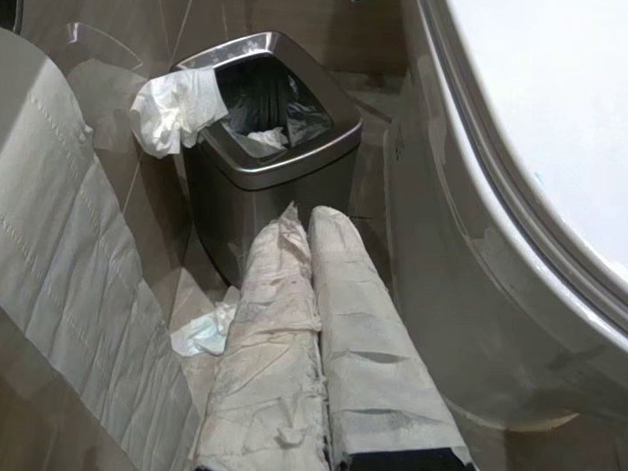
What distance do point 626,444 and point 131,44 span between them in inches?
30.65

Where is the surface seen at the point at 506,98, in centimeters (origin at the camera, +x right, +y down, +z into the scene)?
(14.7, -10.5, 46.5)

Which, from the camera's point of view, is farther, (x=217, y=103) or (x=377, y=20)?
(x=377, y=20)

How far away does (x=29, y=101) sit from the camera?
0.22 m

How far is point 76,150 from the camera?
0.26 m

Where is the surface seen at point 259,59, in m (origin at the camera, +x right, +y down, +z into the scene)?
(-0.076, -0.240, 0.792)

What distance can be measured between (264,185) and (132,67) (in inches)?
7.78

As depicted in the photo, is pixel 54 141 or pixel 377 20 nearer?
pixel 54 141

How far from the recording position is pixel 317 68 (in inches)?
29.86

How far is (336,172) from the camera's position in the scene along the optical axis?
718 mm

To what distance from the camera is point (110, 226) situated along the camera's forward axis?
1.012 feet

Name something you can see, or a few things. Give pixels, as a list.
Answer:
- toilet bowl [479, 291]

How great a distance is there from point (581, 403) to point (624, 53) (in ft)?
0.95

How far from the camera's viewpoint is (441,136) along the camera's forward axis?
1.746 ft

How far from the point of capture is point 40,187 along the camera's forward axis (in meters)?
0.23

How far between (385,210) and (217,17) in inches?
19.48

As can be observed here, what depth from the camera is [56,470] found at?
1.607ft

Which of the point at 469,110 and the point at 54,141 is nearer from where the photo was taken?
the point at 54,141
